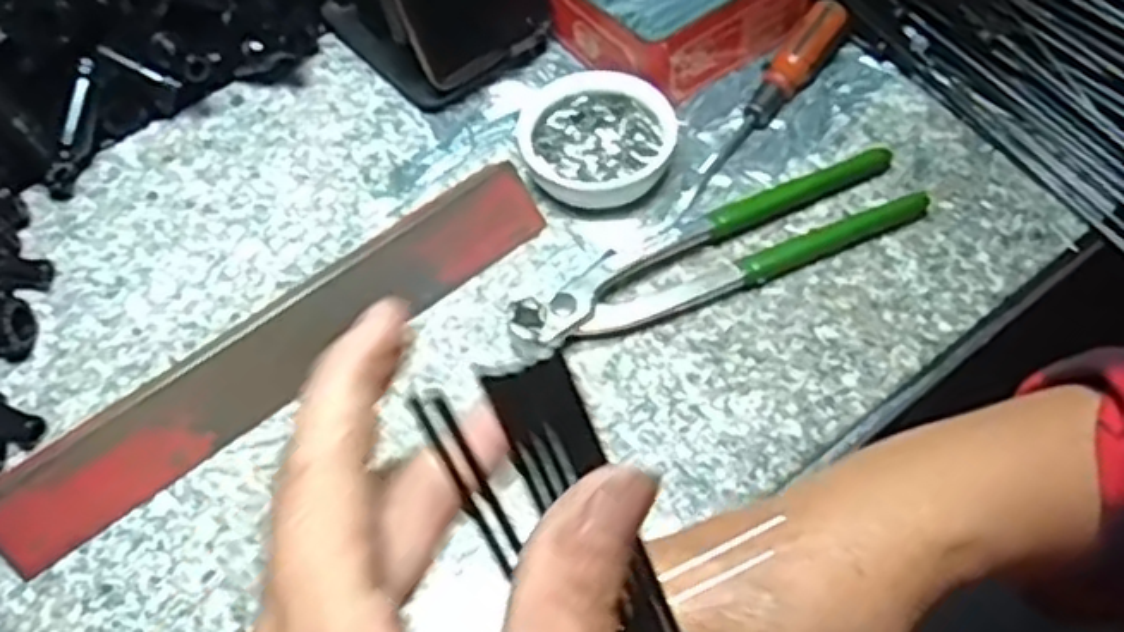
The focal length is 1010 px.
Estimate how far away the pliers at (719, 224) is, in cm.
44.7
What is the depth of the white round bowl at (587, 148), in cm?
47.9
